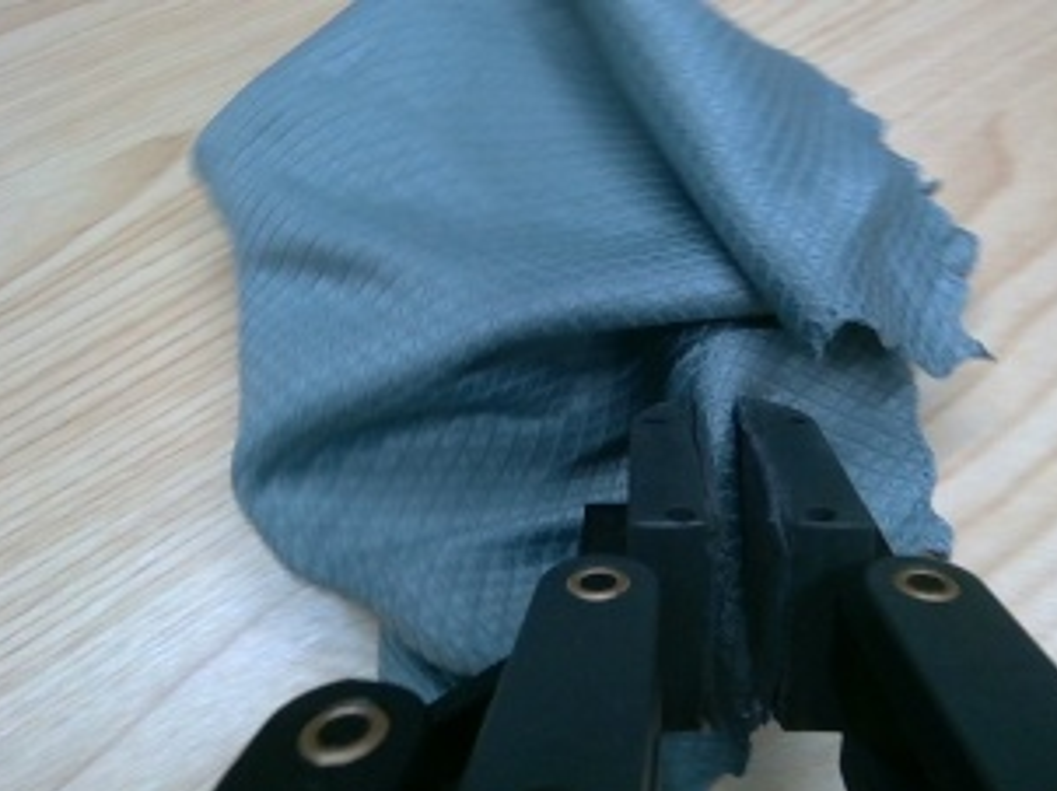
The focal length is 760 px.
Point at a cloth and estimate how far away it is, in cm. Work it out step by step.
Pixel: (575, 218)
Edge pixels: (242, 366), (965, 281)
Size in pixels = √((965 − 242)² + (366 − 281)²) = 728 px
Physical size ≈ 10.6 cm
Distance from the camera = focal length × physical size / size in pixels = 760 × 10.6 / 728 = 11.1 cm
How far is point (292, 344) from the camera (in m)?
0.100
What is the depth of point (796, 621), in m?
0.076
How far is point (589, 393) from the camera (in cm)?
10.4
